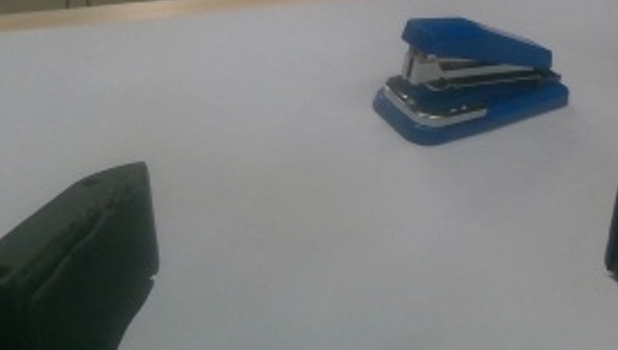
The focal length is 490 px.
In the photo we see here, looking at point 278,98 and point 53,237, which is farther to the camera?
point 278,98

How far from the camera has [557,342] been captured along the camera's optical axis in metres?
0.18

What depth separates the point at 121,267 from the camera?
7.8 centimetres

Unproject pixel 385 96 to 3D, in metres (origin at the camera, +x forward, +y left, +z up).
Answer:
(0.300, -0.047, 0.048)

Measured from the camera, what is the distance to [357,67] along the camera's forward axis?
352mm

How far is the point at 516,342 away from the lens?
183 mm

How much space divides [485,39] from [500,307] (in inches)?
6.14

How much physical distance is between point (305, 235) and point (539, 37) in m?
0.33

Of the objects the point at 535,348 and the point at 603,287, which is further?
the point at 603,287

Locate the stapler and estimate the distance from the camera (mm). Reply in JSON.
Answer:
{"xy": [469, 80], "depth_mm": 291}

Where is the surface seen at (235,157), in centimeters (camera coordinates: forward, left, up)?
(25.9, 3.8, 0.9)

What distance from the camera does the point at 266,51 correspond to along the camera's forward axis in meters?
0.36

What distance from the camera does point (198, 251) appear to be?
0.21m

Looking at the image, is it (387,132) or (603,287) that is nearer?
(603,287)

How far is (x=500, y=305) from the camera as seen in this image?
19.5 cm

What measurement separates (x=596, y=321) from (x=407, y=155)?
12.0 cm

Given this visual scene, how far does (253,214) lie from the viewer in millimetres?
227

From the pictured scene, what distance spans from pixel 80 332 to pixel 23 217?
175 millimetres
